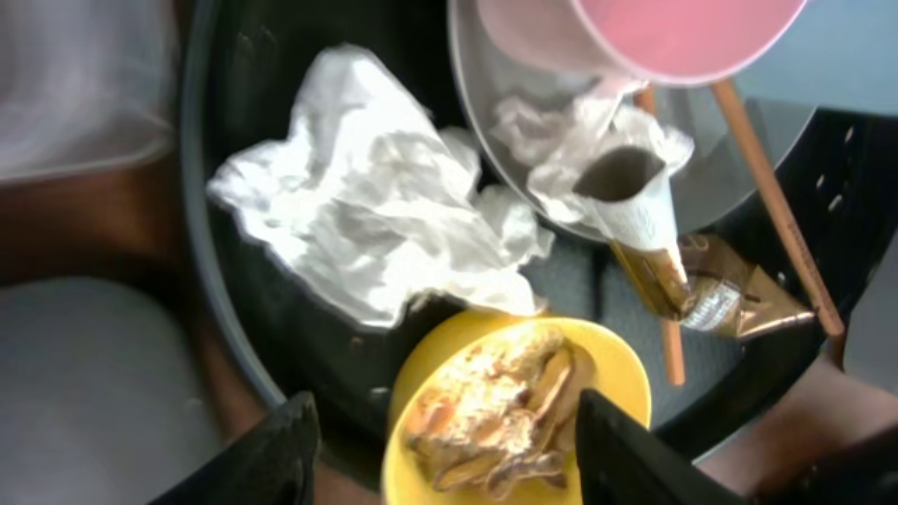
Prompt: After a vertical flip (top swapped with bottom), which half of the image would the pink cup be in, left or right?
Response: right

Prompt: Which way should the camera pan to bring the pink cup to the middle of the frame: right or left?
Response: right

